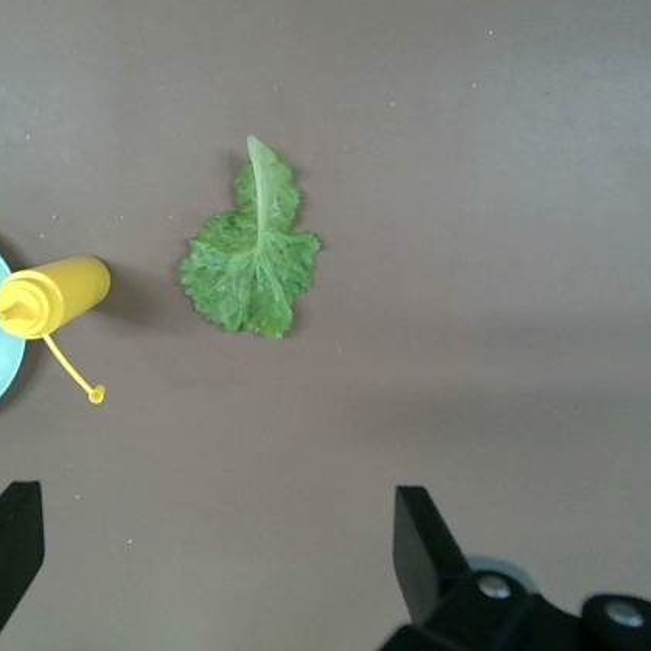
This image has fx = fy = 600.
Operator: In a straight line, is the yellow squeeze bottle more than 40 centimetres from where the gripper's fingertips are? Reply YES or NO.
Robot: NO
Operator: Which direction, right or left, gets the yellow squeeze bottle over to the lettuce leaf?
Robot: right
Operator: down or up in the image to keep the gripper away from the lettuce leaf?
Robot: down
